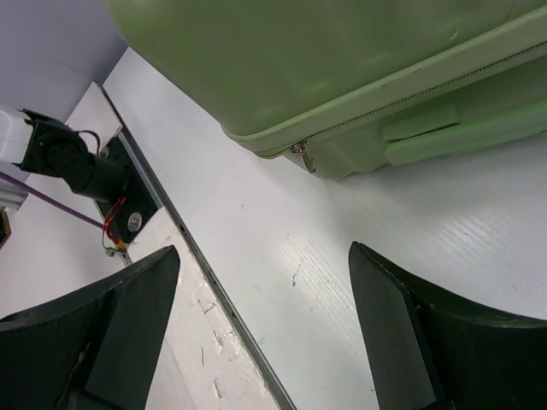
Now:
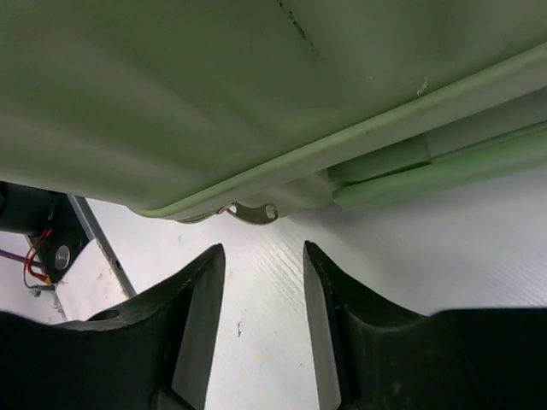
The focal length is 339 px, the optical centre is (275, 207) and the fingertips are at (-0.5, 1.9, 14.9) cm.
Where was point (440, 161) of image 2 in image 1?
[467, 122]
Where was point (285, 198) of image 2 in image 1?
[339, 157]
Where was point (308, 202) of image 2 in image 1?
[358, 164]
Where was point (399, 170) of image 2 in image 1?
[436, 129]
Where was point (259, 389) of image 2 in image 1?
[310, 328]
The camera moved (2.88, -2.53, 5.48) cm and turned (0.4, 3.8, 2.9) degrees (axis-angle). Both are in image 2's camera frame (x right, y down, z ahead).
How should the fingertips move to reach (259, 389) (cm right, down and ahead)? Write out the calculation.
Same point in image 1: (310, 328)
Lens distortion: small
Corrected for the turn = (310, 328) rotated by (-0.4, -3.8, -2.9) degrees = (294, 329)
Shift in y = 329 - 389 = -60 px
Pixels from centre = 329 - 207 = 122 px
Depth = (focal length * move down - pixels from centre * move ahead) / shift = (339 * (-2.53) - 122 * 5.48) / (-60) = (-857.67 - 668.56) / (-60) = -1526.23 / (-60) = 25.4 cm
Right of the camera ~ -1.2 cm
Down from the camera ~ 13.8 cm
From the fingertips = (right, down, depth) - fingertips = (-1.2, 13.8, 25.4) - (-0.5, 1.9, 14.9) = (-0.7, 11.9, 10.5) cm
Between the fingers? no
